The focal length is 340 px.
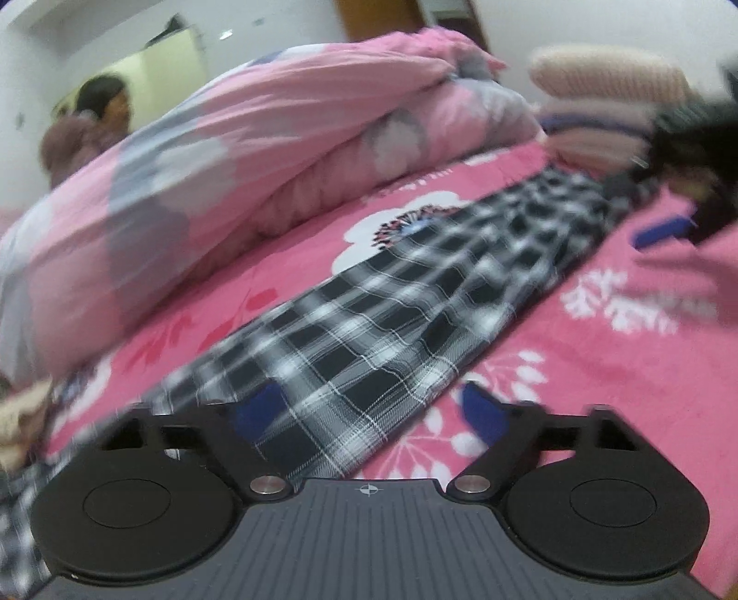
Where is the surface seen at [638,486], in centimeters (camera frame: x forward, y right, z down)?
(4.8, 5.5, 3.8)

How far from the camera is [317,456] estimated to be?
0.176 m

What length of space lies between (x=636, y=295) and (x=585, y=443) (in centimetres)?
20.7

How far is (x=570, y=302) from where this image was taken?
0.753 feet

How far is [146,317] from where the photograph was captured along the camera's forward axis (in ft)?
1.596

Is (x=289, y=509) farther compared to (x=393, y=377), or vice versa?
(x=393, y=377)

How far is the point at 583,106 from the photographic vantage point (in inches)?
16.32

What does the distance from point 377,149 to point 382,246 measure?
0.280 metres

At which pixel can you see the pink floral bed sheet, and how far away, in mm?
[600, 369], 171 mm

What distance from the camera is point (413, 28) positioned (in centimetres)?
200.7

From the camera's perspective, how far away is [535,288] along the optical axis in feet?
0.797

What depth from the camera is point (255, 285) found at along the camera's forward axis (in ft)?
1.524

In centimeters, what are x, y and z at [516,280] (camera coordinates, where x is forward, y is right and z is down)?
(25.8, 11.6, -1.9)

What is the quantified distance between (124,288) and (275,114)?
34.7cm

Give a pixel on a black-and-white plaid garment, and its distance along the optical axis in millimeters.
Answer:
(406,300), 296 millimeters

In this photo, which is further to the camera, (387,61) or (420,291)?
(387,61)

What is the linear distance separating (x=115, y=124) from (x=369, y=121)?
0.762 metres

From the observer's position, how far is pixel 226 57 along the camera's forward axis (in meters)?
1.795

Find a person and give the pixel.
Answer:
(92, 125)
